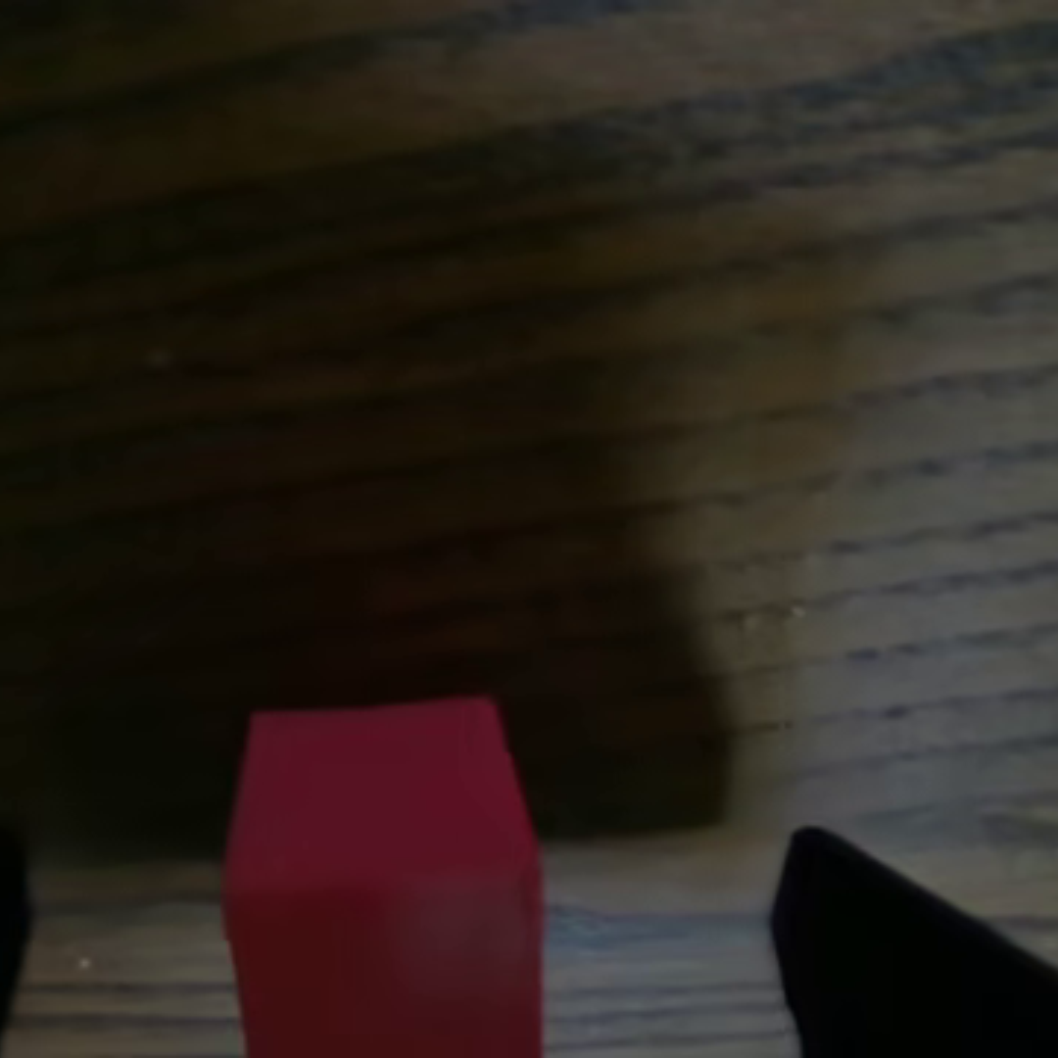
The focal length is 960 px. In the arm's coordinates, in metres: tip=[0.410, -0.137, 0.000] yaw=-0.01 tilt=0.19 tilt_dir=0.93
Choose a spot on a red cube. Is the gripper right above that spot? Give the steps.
Red cube: at (383, 877)
Spot straight below the gripper: (390, 883)
Gap right in the image ~ -0.001 m
Gap up in the image ~ 0.015 m
Image right, in the arm's axes = (cos(yaw), sin(yaw)) = (cos(-0.01), sin(-0.01)) = (1.000, -0.010)
Image up, in the arm's axes = (-sin(yaw), cos(yaw)) = (0.010, 1.000)
Move = gap right * image right + gap up * image up = -0.001 * (1.000, -0.010) + 0.015 * (0.010, 1.000) = (-0.001, 0.015) m
New position = tip + move = (0.410, -0.137) + (-0.001, 0.015) = (0.409, -0.122) m
Distance to move = sqrt((-0.001)**2 + 0.015**2) = 0.015 m
Lined up (within 0.02 m)? 0.015 < 0.02, so yes
